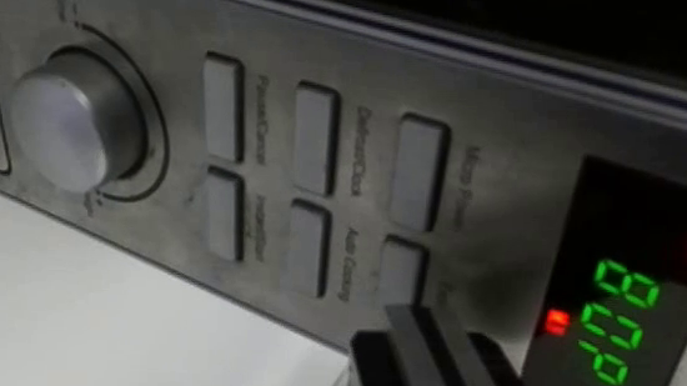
Which is the closer of the two, the boxy silver-grey metal microwave seen at (505, 104) or the pale grey rectangular button seen at (404, 274)? Format: JSON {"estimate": "boxy silver-grey metal microwave"}
I need to know: is the spot at (585, 344) nearer the camera than the round silver knob seen at (68, 124) is? Format: JSON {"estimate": true}
Give an estimate of the distance between the boxy silver-grey metal microwave seen at (505, 104) and the pale grey rectangular button seen at (404, 274). Report lengths in mm. Format: JSON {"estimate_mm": 43}
depth check: the spot at (59, 329) vs the spot at (369, 166), which is farther
Format: JSON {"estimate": "spot at (59, 329)"}
Give me the depth of the spot at (221, 106). Report lengths in mm. Format: JSON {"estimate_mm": 186}
